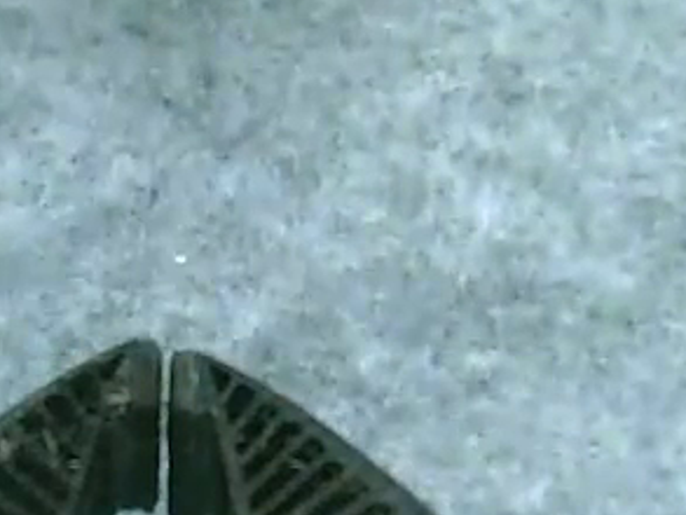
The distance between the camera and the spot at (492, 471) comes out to 14.2 cm.
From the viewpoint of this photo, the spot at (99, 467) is 10.8 cm away.
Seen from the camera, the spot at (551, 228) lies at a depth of 14.5 cm.
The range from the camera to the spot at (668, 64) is 14.8 cm.
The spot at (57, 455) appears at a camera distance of 10.4 cm.
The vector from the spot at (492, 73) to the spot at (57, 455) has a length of 7.9 cm.
